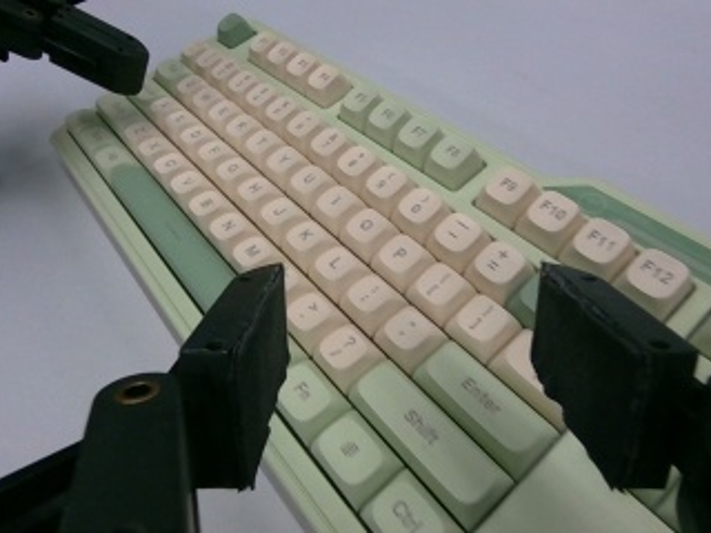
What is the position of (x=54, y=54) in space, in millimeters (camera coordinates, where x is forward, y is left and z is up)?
(218, 135, 95)

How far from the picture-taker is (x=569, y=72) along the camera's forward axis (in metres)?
0.266

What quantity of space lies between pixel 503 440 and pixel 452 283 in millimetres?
51

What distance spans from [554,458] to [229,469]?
91 millimetres

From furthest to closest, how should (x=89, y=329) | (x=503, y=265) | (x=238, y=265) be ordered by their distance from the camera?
1. (x=89, y=329)
2. (x=238, y=265)
3. (x=503, y=265)

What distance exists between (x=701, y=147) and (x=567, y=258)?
119 millimetres

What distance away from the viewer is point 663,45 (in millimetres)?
268

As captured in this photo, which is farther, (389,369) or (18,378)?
(18,378)

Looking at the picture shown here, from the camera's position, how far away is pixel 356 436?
13.5 cm

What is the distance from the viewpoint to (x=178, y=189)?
8.31 inches

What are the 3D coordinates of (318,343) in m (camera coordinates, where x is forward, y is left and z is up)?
(0.156, 0.012, -0.025)

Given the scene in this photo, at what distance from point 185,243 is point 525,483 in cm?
14.6

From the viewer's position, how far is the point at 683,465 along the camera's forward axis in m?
0.067

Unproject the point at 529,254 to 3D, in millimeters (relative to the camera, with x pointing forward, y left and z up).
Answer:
(162, -59, 4)

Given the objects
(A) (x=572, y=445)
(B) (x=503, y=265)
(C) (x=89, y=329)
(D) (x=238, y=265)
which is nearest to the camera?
(A) (x=572, y=445)

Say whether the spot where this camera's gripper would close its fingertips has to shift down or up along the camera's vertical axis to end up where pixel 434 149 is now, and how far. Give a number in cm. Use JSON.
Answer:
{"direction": "up", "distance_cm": 5.2}

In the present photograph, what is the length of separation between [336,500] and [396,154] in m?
0.135

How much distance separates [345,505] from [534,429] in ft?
0.177

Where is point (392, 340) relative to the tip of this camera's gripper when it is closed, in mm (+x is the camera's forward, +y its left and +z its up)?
(38, 0, -17)

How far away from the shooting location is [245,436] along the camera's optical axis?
0.071 meters

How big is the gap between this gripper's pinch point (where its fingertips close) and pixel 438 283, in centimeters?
4.9

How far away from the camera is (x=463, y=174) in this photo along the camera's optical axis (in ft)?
0.608

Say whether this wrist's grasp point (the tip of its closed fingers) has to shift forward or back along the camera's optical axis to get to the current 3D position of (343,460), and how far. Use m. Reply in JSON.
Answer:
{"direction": "forward", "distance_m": 0.019}

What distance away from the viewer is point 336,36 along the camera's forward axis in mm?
334

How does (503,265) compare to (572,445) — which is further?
(503,265)

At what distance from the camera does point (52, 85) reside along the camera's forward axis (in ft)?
1.159
